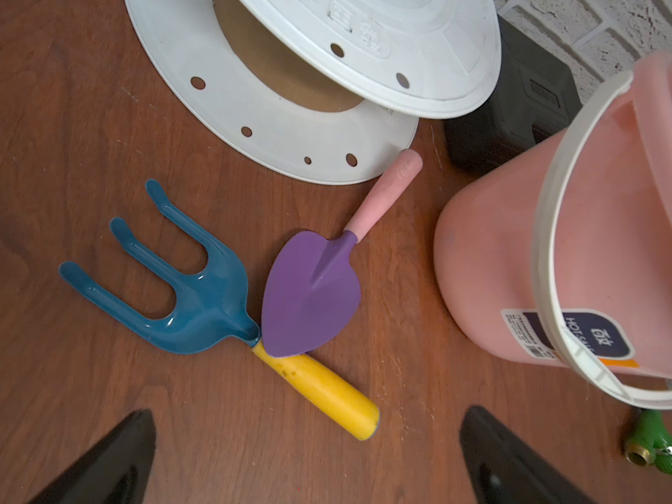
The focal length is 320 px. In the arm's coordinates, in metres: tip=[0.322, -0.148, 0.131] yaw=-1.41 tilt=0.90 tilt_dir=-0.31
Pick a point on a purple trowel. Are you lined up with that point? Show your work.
Purple trowel: at (312, 298)
Going straight down, the gripper lands at: (213, 381)
Gap right in the picture ≈ 0.064 m
Gap up in the picture ≈ 0.049 m
Picture right, in the arm's axes = (cos(yaw), sin(yaw)) = (cos(-1.41), sin(-1.41)) = (0.160, -0.987)
Picture up, in the arm's axes = (-sin(yaw), cos(yaw)) = (0.987, 0.160)
Move = gap right * picture right + gap up * picture up = 0.064 * (0.160, -0.987) + 0.049 * (0.987, 0.160) = (0.059, -0.055) m
New position = tip + move = (0.322, -0.148) + (0.059, -0.055) = (0.381, -0.203) m
Length of the move = sqrt(0.059^2 + (-0.055)^2) = 0.081 m
Lined up (within 0.02 m)? 0.081 >= 0.02, so no
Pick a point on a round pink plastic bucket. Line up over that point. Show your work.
Round pink plastic bucket: at (604, 223)
Going straight down, the gripper lands at: (213, 381)
Gap right in the picture ≈ 0.174 m
Gap up in the picture ≈ 0.079 m
Picture right, in the arm's axes = (cos(yaw), sin(yaw)) = (cos(-1.41), sin(-1.41)) = (0.160, -0.987)
Picture up, in the arm's axes = (-sin(yaw), cos(yaw)) = (0.987, 0.160)
Move = gap right * picture right + gap up * picture up = 0.174 * (0.160, -0.987) + 0.079 * (0.987, 0.160) = (0.106, -0.159) m
New position = tip + move = (0.322, -0.148) + (0.106, -0.159) = (0.428, -0.307) m
Length of the move = sqrt(0.106^2 + (-0.159)^2) = 0.191 m
Lined up before moving (within 0.02 m)? 0.191 >= 0.02, so no
